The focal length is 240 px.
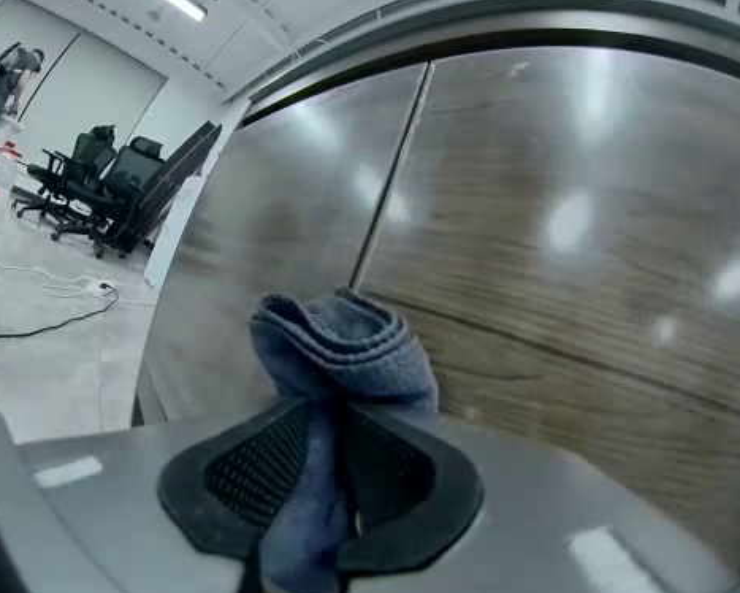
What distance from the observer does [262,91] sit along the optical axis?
12.14 inches

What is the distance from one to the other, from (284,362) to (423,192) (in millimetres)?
114

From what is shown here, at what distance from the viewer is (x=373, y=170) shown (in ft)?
0.487

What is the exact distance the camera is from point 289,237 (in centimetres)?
17.4

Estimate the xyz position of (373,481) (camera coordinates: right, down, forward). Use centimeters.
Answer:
(0.4, 7.8, 8.8)

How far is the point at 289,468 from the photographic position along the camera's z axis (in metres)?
0.087

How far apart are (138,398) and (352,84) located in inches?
22.73

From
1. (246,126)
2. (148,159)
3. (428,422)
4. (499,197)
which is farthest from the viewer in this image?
(148,159)

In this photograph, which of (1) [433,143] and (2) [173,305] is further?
(2) [173,305]

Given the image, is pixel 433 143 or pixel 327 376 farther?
pixel 433 143

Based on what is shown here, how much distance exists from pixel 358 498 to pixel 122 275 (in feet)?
5.848

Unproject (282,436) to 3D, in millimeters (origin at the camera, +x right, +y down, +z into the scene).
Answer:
(-33, 56, 82)

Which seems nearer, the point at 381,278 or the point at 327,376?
the point at 327,376

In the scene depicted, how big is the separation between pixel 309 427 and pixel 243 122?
484 mm

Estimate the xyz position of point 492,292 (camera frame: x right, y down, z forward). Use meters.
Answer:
(0.052, -0.001, 0.099)

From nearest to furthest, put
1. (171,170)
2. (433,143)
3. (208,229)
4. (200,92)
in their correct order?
(433,143), (208,229), (171,170), (200,92)

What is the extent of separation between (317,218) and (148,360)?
0.392 meters

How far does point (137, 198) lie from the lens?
49.90 inches

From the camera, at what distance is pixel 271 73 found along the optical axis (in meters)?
1.938

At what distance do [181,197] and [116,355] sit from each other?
1.209 metres

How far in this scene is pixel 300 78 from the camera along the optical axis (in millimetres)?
258

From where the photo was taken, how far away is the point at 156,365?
10.47 inches

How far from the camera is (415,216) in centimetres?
12.5
